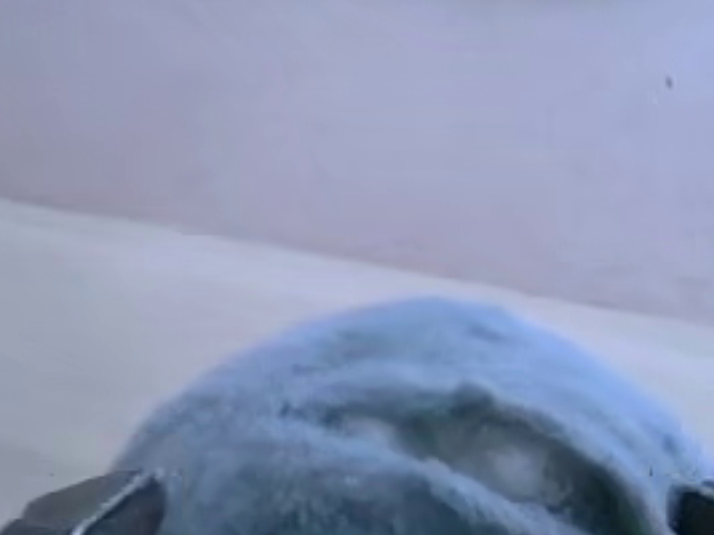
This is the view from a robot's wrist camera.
Estimate the depth separation of the point at (x=712, y=73) relative to the point at (x=70, y=258). Use inches. Answer: 2.0 in
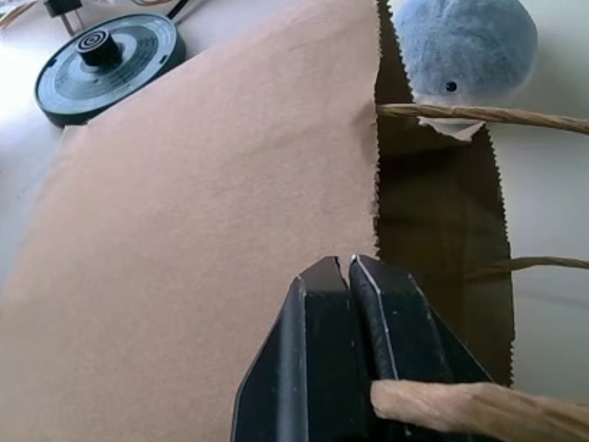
Estimate the depth separation of the point at (x=435, y=94) relative to the point at (x=108, y=241). Use inches. Answer: 4.4 in
